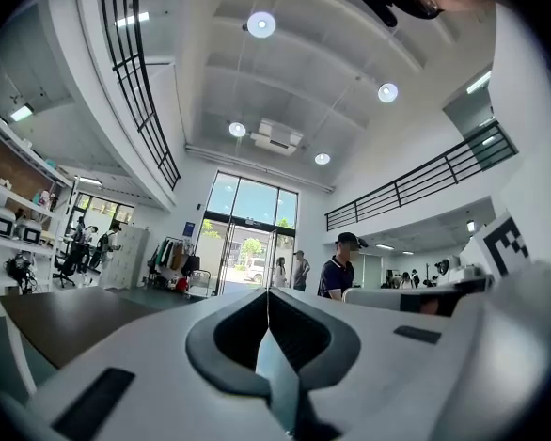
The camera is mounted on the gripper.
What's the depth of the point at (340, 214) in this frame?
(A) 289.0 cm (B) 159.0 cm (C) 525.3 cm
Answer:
(C) 525.3 cm
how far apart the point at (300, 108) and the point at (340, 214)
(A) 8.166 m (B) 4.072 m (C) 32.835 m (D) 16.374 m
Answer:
(B) 4.072 m
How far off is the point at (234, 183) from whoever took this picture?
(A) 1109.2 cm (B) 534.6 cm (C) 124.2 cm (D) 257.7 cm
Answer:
(B) 534.6 cm
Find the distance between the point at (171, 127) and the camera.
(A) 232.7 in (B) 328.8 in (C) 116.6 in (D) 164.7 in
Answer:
(C) 116.6 in
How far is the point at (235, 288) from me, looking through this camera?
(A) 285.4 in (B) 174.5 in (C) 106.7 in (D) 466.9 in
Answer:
(B) 174.5 in
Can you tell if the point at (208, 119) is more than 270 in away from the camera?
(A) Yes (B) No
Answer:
(B) No
